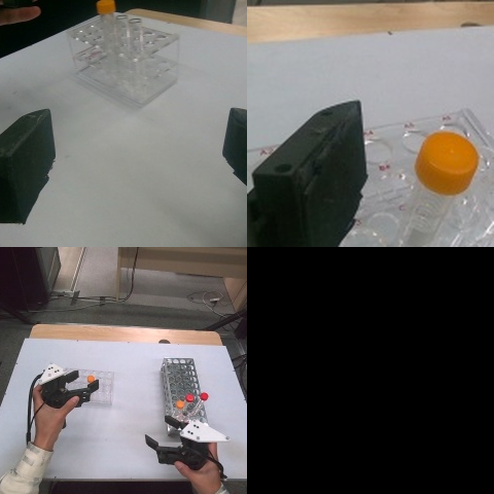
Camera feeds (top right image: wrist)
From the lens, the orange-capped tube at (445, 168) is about 11.8 centimetres away.
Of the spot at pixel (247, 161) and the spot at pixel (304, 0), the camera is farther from the spot at pixel (304, 0).
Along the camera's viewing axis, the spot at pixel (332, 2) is 186.3 centimetres out.
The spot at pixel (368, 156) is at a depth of 18.5 centimetres.
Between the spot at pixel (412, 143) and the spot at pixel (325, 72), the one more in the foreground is the spot at pixel (412, 143).
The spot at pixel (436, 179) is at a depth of 11.9 centimetres.
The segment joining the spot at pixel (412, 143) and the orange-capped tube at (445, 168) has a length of 7.8 centimetres.
